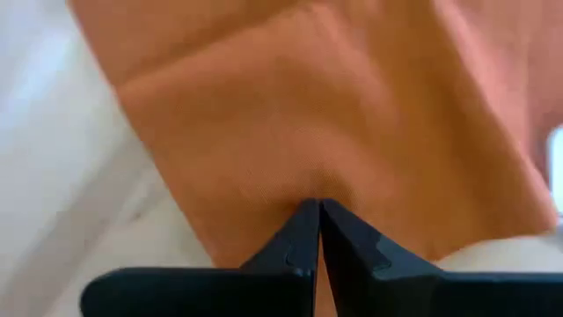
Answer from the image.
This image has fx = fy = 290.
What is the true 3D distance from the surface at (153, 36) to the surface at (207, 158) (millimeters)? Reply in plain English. Between the surface at (153, 36) and the surface at (207, 158), the distance is 45 mm.
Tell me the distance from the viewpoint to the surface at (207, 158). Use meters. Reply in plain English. Along the camera's viewing axis, the surface at (207, 158) is 0.100 m out.
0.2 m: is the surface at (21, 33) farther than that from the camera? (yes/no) no
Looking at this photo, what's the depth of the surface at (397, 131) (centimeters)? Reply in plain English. The surface at (397, 131) appears at a camera distance of 11.4 cm.
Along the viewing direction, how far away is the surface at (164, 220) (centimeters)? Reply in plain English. Relative to the camera, the surface at (164, 220) sits at a depth of 9.2 cm.
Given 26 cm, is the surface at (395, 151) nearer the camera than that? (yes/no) yes
